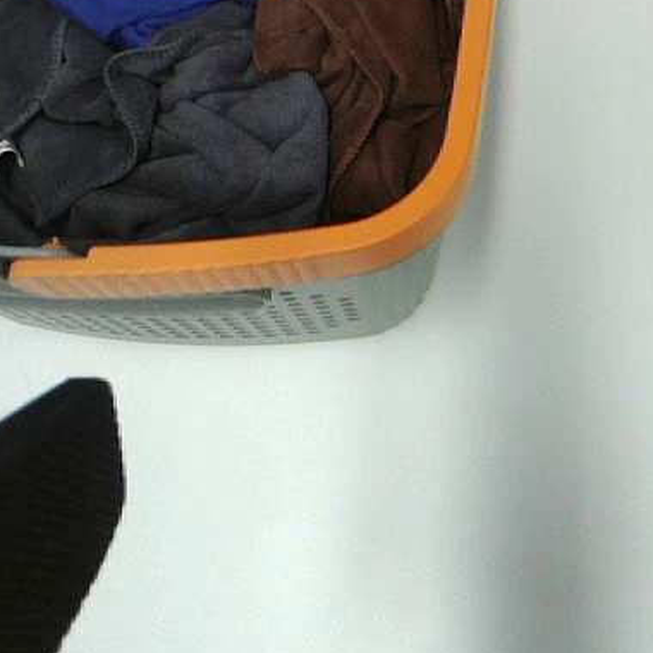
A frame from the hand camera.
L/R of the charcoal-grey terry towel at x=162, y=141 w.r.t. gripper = left
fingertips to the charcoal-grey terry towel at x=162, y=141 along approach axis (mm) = 289
